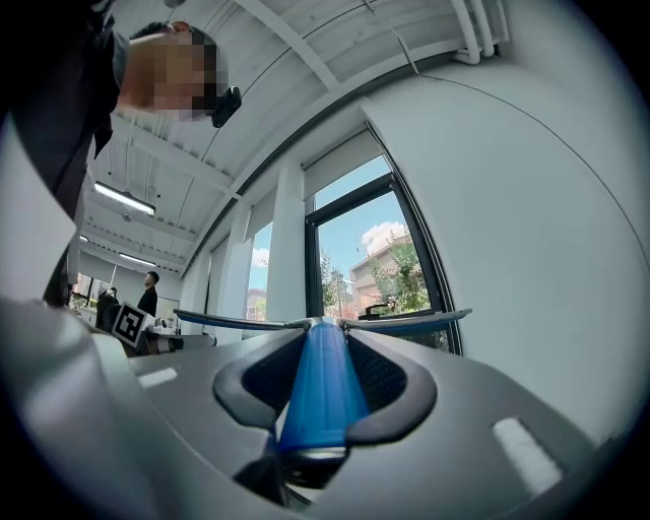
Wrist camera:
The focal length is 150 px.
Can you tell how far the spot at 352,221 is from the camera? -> Looks like 1104 millimeters.
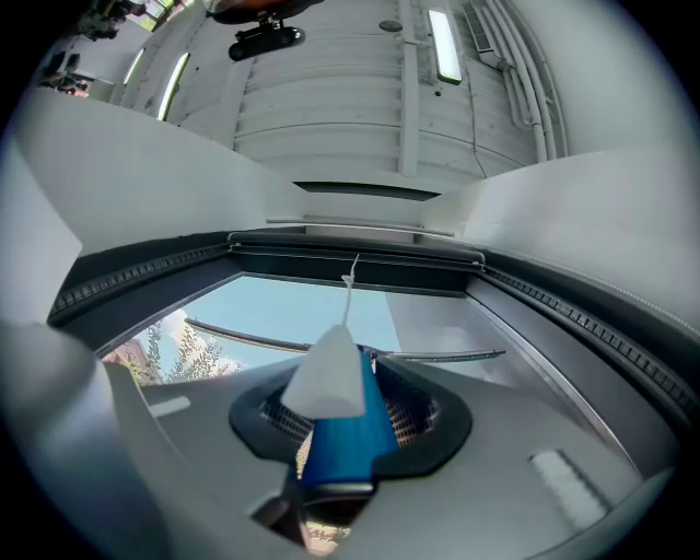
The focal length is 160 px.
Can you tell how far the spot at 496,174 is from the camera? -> Looks like 1136 millimeters.
